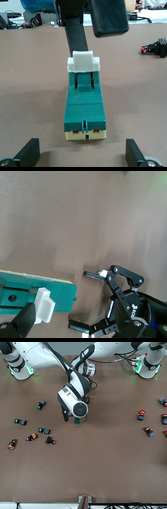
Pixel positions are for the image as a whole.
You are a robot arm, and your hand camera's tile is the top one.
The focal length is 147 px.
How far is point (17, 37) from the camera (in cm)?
53.4
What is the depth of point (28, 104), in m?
0.214
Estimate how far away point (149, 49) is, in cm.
35.8
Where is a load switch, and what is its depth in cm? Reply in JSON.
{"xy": [84, 109], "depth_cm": 15.9}
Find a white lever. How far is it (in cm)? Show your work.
Position in the image: (84, 62)
Opposite edges: (67, 62), (99, 61)
Size in the image = √((99 − 67)² + (62 − 61)²) = 32 px
True size ≈ 4.1 cm
Depth = focal length × true size / size in the image = 147 × 4.1 / 32 = 18.8 cm
